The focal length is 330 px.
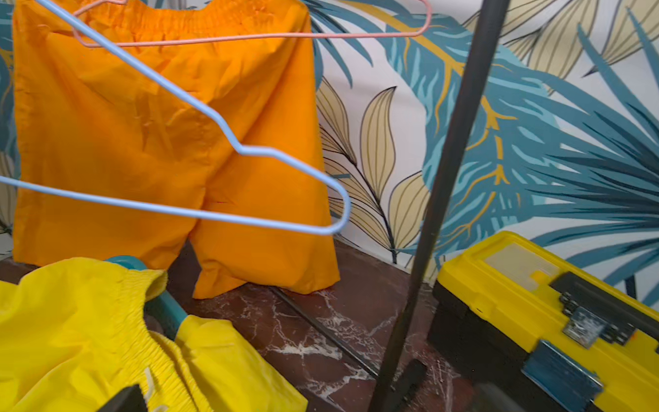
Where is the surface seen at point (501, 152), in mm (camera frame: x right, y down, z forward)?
(300, -87, 614)

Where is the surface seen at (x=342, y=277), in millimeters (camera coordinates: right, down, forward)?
(24, 139, 693)

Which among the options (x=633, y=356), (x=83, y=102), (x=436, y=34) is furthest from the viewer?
(x=436, y=34)

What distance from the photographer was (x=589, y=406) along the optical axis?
0.388 metres

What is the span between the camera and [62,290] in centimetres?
38.4

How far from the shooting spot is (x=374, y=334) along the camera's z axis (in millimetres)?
583

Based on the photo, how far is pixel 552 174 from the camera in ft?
1.932

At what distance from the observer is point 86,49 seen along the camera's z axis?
44.1 centimetres

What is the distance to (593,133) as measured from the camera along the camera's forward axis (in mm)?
547

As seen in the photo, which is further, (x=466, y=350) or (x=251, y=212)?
(x=251, y=212)

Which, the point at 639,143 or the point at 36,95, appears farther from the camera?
the point at 639,143

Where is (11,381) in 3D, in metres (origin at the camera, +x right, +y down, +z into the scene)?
(-0.316, 0.163, 0.304)

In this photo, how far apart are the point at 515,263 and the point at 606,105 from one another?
0.858 feet

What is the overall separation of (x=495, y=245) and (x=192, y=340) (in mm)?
456

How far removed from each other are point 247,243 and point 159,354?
0.904ft

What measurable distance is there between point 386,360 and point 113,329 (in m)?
0.311

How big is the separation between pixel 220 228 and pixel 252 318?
0.520ft

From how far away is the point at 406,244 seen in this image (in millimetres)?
760

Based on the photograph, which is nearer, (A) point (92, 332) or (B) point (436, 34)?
(A) point (92, 332)

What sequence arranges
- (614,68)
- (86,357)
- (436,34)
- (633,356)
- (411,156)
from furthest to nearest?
(411,156) → (436,34) → (614,68) → (633,356) → (86,357)

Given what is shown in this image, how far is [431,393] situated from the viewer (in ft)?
1.666

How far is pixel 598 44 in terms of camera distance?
0.511 m

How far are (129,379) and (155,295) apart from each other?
9.7 centimetres
